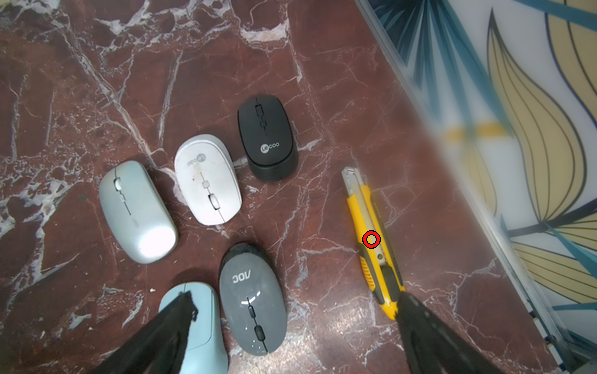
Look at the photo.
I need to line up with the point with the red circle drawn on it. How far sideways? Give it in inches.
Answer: 3.3 right
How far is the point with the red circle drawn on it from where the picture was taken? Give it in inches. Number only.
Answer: 9.0
